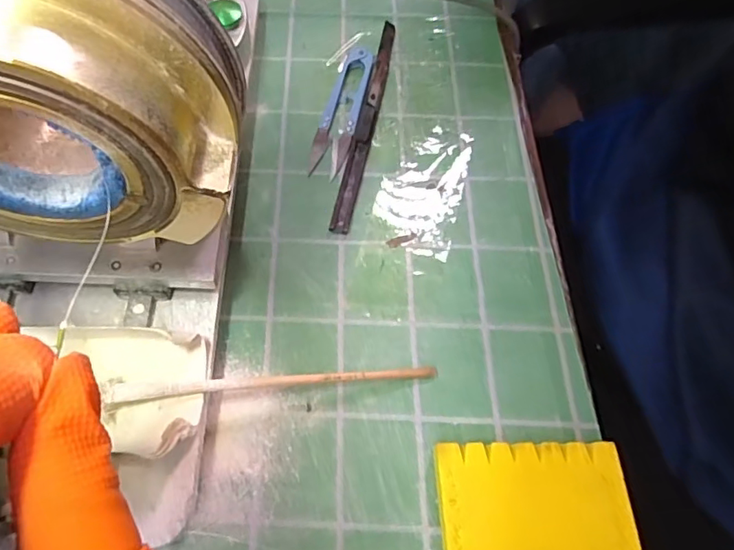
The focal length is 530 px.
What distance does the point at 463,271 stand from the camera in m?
0.309

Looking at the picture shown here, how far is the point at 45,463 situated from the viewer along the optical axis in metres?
0.100

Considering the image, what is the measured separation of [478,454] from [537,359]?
0.208 feet

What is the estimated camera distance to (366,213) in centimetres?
31.8

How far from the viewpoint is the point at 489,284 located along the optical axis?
306 millimetres

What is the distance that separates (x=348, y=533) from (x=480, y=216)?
0.610 feet

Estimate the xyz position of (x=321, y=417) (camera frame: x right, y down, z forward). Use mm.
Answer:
(-24, 70, 271)

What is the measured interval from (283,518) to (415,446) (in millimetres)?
70

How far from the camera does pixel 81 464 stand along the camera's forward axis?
103 millimetres

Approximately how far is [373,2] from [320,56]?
6.5cm

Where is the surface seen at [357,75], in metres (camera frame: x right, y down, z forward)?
(-0.007, -0.139, 0.358)

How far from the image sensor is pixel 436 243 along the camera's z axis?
314 millimetres

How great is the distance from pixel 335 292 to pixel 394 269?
0.037 m

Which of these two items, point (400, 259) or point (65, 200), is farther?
point (400, 259)

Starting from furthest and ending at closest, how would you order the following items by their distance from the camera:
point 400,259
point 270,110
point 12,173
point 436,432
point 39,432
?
1. point 270,110
2. point 400,259
3. point 436,432
4. point 12,173
5. point 39,432

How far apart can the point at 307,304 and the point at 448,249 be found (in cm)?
8.8

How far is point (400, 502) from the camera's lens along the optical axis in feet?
0.850

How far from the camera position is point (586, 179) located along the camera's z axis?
0.415m

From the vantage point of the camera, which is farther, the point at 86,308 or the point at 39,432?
the point at 86,308

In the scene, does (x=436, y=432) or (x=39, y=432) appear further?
(x=436, y=432)

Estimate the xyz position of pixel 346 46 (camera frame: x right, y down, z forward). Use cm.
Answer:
(-1.5, -16.5, 36.9)

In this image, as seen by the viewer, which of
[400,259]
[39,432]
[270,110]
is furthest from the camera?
[270,110]

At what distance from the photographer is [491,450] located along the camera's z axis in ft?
0.857
